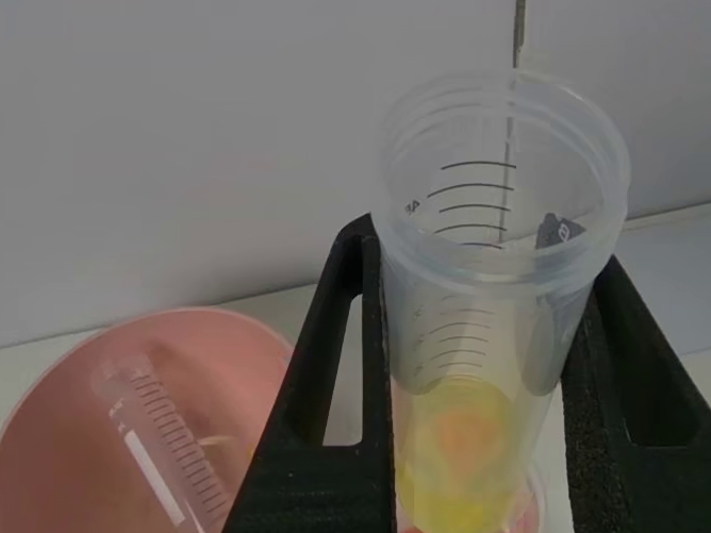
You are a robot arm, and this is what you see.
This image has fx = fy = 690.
Which is more close to camera, the point at column 101, row 313 or the point at column 643, row 5? the point at column 643, row 5
Which is more close to camera, the point at column 558, row 279 or the point at column 344, row 170? the point at column 558, row 279
How far off is the point at column 89, row 360 from whoever took this picture? roughly 36.3cm
Give me the range from the camera to the point at column 149, row 112. roughly 35.6cm
Depth estimate for the point at column 397, row 18, please. roughly 34.2cm
